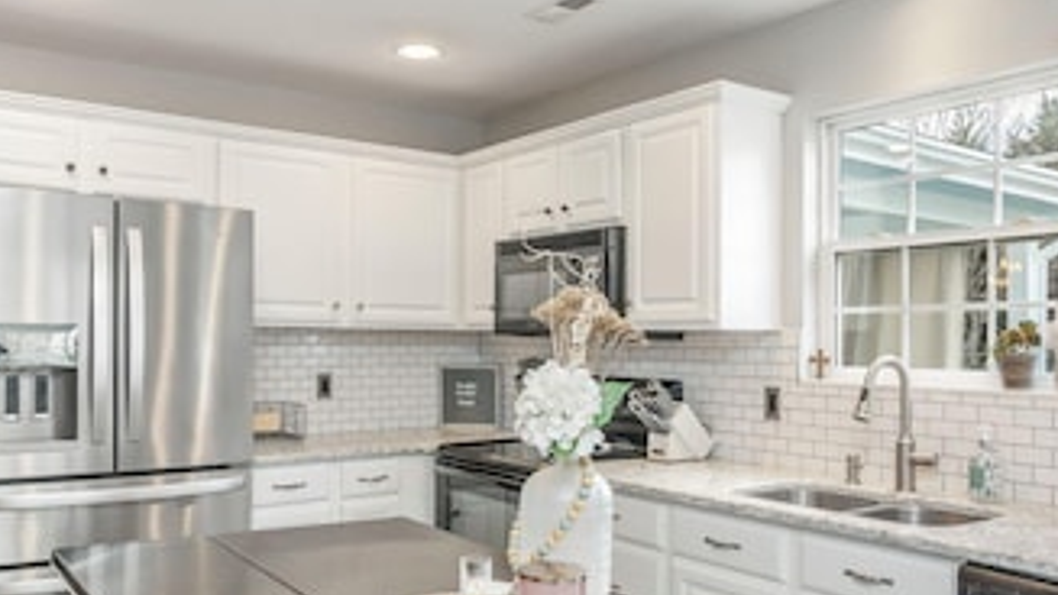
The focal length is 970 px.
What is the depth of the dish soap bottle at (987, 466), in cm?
277.4
